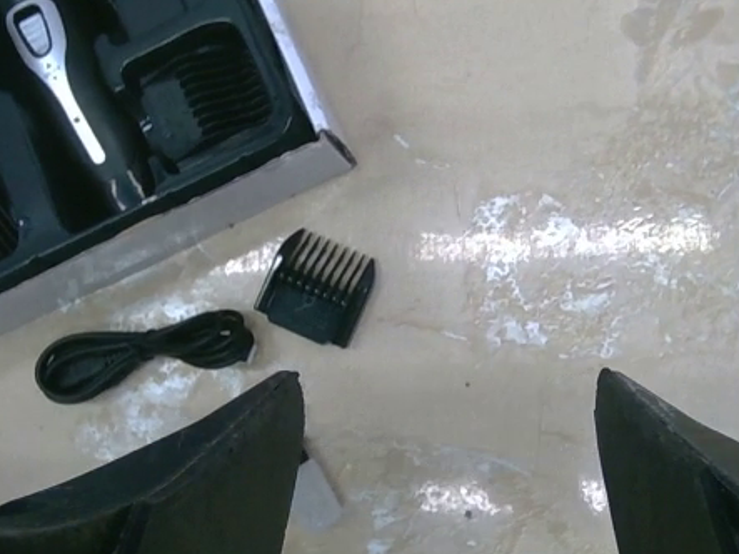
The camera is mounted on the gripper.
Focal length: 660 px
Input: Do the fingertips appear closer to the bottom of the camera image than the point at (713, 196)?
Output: yes
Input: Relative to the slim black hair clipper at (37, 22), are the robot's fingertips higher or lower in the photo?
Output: lower
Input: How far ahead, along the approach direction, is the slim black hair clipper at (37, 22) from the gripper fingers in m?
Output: 0.197 metres
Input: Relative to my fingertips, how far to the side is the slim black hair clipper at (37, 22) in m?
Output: left: 0.182 metres
